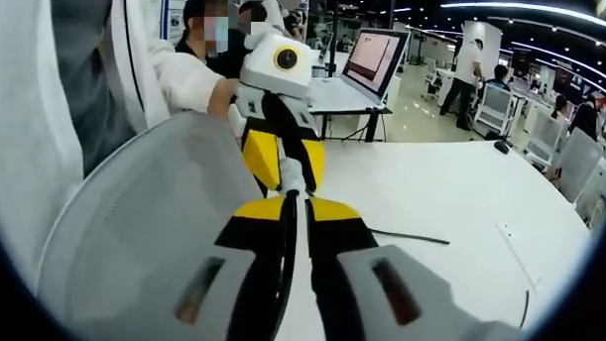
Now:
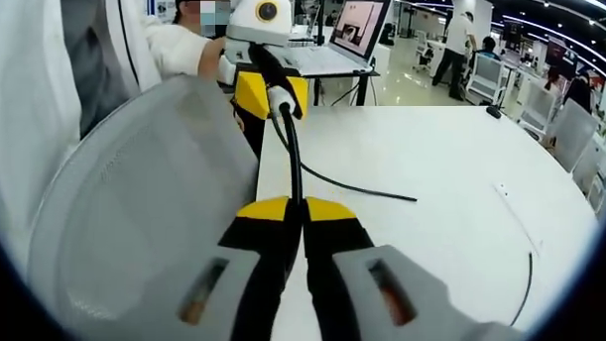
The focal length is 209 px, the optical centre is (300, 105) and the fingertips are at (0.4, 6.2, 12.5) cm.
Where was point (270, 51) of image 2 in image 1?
[286, 103]
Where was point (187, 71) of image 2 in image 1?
[197, 108]
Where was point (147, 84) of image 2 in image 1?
[154, 118]
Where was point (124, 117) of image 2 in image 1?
[130, 154]
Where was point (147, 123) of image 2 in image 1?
[152, 161]
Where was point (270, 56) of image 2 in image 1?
[285, 110]
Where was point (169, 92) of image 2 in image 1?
[176, 129]
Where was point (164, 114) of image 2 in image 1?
[170, 151]
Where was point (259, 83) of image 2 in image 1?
[270, 147]
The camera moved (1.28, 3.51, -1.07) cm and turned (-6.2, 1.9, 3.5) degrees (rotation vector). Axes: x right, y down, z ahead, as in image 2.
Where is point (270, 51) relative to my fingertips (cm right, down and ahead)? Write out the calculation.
Same point in image 1: (286, 103)
Lens distortion: small
Corrected for the turn = (286, 103) rotated by (6.2, -1.9, -3.5) degrees = (278, 81)
Disparity in y = 81 - 51 = 30 px
Pixels from centre = 81 - 105 = -24 px
Depth = (focal length * move down - pixels from centre * move ahead) / disparity = (209 * 3.51 - (-24) * (-1.07)) / 30 = (733.59 - 25.68) / 30 = 707.91 / 30 = 23.6 cm
Right of the camera ≈ -3.5 cm
Down from the camera ≈ -6.3 cm
Offset = (right, down, depth) - fingertips = (-3.5, -6.3, 23.6) - (0.4, 6.2, 12.5) = (-3.9, -12.5, 11.1) cm
Would closing now pinch that exact spot? no
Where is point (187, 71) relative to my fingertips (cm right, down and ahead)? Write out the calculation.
Same point in image 1: (197, 108)
Lens distortion: too large to triangulate
Depth ≈ 29.0 cm
Right of the camera ≈ -17.6 cm
Down from the camera ≈ -5.2 cm
Offset = (right, down, depth) - fingertips = (-17.6, -5.2, 29.0) - (0.4, 6.2, 12.5) = (-18.0, -11.4, 16.5) cm
Would closing now pinch that exact spot? no
